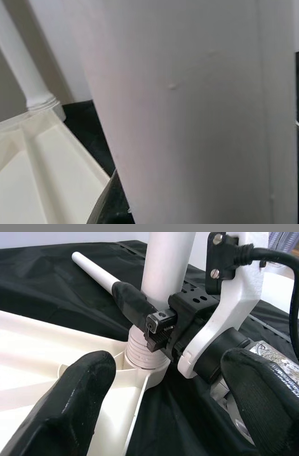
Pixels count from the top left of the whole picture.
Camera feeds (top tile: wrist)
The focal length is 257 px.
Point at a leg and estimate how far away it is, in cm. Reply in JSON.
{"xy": [192, 114], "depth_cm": 5.1}
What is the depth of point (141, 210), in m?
0.06
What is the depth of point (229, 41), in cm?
4.7
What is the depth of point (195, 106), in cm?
5.1
